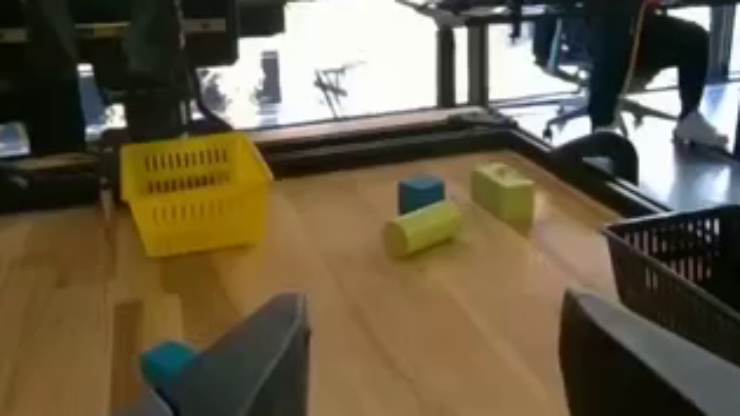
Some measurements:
Checking the spot at (146, 106) against the spot at (468, 377), the farther from the camera turns out to be the spot at (146, 106).
Checking the spot at (339, 247) against the spot at (485, 62), the farther from the camera turns out to be the spot at (485, 62).
The spot at (705, 102) has a depth from the camera of 11.9 ft.
The Euclidean distance from the spot at (705, 102) to the spot at (475, 83) measures 3.8 ft.
The range from the camera to the spot at (475, 83) is 11.0 ft.
The range from the camera to the spot at (694, 144) is 11.7 ft.
The distance separating the spot at (468, 377) and the spot at (485, 62) is roughly 9.7 ft.
